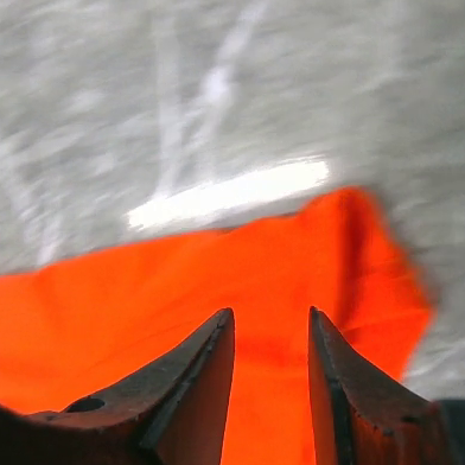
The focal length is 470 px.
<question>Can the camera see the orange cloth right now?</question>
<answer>Yes</answer>
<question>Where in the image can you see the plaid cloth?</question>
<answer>Not in frame</answer>
